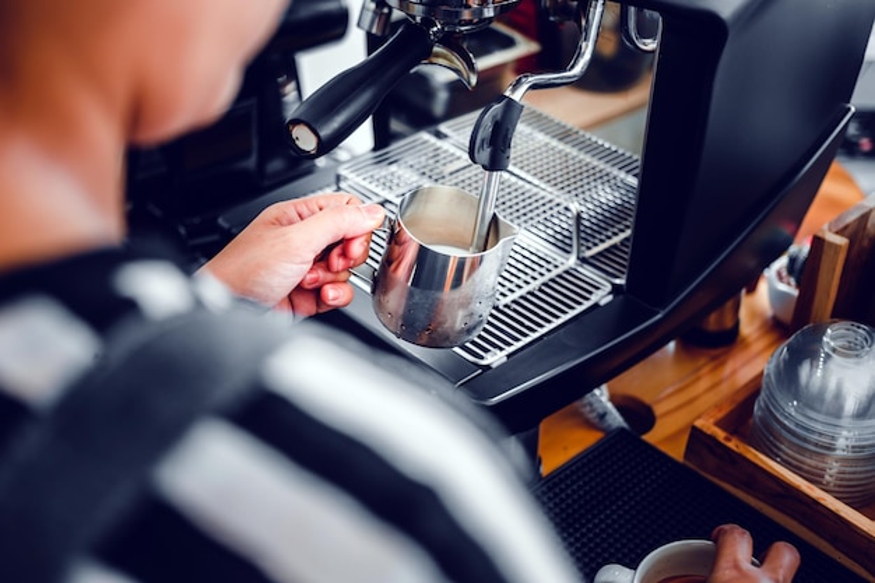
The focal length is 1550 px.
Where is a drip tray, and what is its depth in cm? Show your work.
Pixel: (533, 199)
Endpoints: (359, 157), (625, 263)
Span in pixels = sqrt((625 - 359)^2 + (263 - 157)^2) = 286 px
True span: about 24.1 cm
Depth = focal length * true span / span in pixels = 1550 * 24.1 / 286 = 130.6 cm
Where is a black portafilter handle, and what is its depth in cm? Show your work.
Pixel: (355, 92)
Endpoints: (292, 148), (427, 30)
Span in pixels = sqrt((427 - 292)^2 + (148 - 30)^2) = 179 px
True span: about 12.5 cm
Depth = focal length * true span / span in pixels = 1550 * 12.5 / 179 = 108.2 cm
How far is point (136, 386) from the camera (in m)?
0.71
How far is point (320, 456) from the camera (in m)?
0.73
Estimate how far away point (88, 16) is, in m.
0.70
